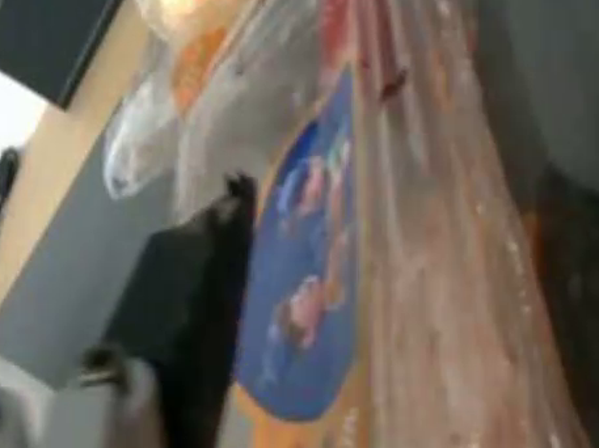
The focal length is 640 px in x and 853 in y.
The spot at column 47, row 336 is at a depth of 45.5cm.
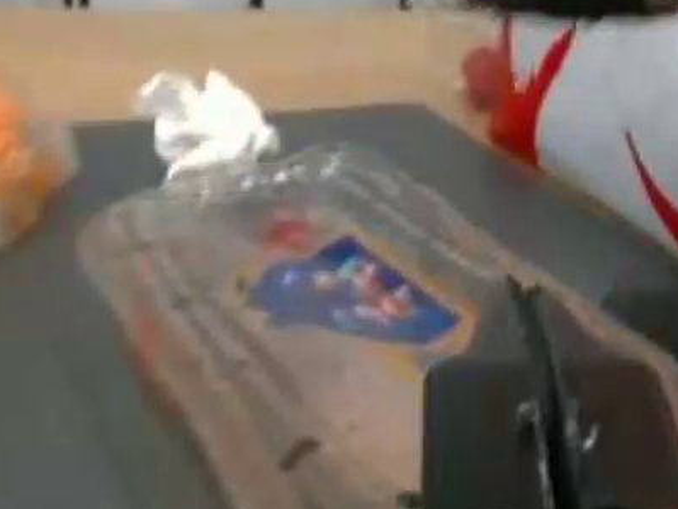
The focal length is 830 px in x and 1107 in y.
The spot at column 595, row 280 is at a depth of 33.7cm.
